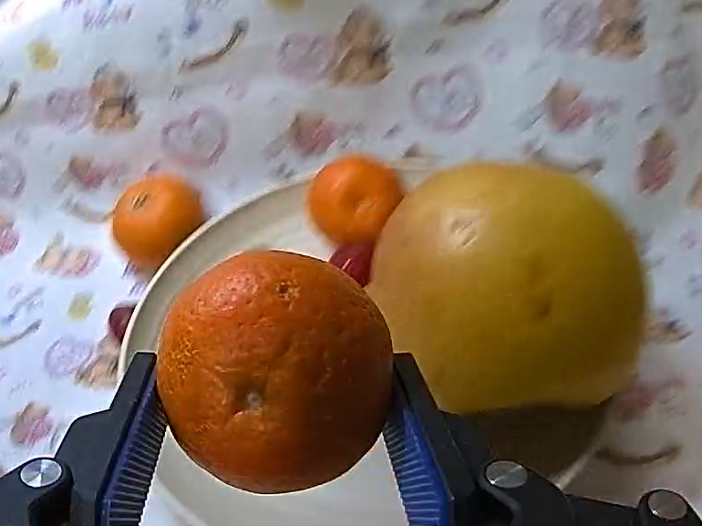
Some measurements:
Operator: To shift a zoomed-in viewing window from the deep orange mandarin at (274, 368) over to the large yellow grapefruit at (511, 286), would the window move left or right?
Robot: Right.
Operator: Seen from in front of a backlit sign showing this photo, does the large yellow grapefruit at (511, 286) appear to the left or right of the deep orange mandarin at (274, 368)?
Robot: Right.
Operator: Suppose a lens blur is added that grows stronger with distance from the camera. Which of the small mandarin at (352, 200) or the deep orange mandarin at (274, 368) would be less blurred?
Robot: The deep orange mandarin.
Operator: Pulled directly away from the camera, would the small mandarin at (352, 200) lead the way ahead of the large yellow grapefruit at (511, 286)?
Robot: Yes.
